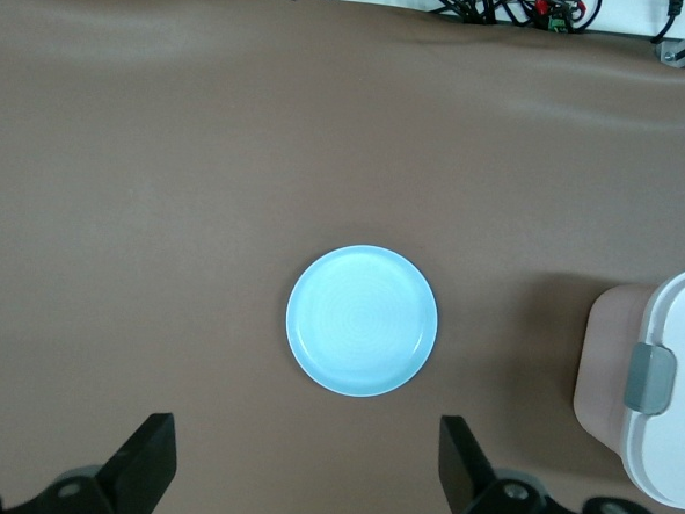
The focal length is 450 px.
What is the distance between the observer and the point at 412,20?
58.2 cm

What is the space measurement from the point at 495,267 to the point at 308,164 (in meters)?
0.272

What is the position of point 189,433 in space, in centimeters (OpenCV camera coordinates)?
(-19.2, 22.1, 55.2)

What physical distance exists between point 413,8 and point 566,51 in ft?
0.677

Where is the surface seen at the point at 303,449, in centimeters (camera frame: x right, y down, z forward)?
(-5.0, 24.4, 55.9)

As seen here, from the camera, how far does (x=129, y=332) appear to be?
1.808ft

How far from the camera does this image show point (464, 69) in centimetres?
58.3

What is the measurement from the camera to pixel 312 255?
1.857ft

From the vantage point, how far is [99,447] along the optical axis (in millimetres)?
545

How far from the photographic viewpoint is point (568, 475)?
1.891 feet

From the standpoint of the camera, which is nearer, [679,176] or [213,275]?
[213,275]

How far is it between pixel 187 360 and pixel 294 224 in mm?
217

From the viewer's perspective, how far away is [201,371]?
0.555 m

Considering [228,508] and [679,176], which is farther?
[679,176]

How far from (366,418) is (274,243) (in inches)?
9.87

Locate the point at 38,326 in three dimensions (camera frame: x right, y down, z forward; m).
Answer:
(-0.378, 0.086, 0.545)

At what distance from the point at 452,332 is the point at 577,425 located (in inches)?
8.11

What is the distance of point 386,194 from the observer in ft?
1.882

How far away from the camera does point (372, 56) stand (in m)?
0.577

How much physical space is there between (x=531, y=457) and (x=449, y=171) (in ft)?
1.263
